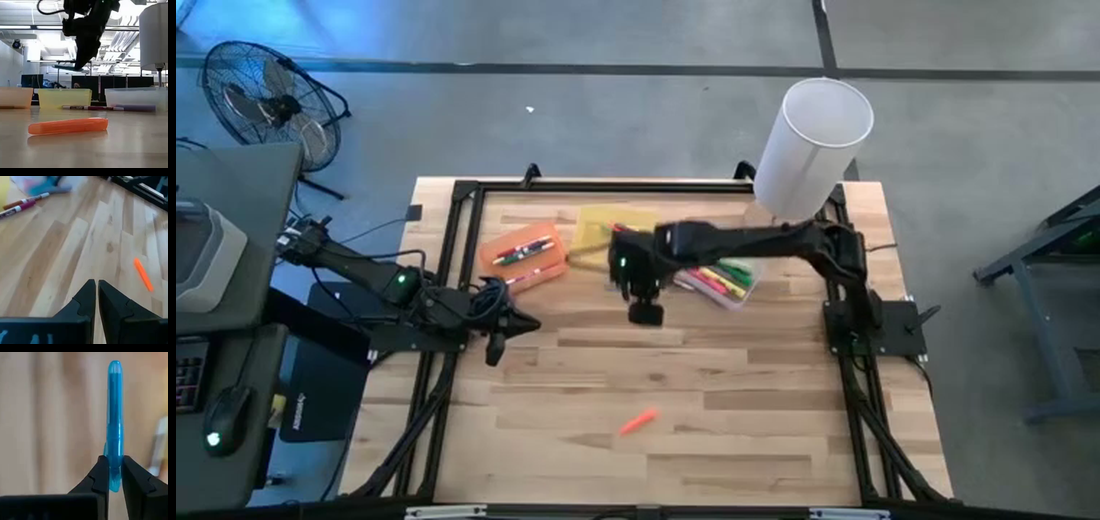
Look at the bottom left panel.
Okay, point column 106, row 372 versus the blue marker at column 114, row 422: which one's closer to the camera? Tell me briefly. It's the blue marker at column 114, row 422.
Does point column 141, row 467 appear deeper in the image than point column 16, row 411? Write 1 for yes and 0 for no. 0
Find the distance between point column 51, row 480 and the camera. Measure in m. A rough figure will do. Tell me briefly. The camera is 0.22 meters from point column 51, row 480.
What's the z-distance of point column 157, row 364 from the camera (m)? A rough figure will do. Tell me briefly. 0.22 meters.
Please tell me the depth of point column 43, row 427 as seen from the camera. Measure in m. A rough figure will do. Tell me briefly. The camera is 0.23 meters from point column 43, row 427.
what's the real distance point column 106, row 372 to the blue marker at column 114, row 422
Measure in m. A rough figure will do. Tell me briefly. The distance is about 0.16 meters.
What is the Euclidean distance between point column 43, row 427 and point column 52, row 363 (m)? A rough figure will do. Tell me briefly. Close to 0.10 meters.
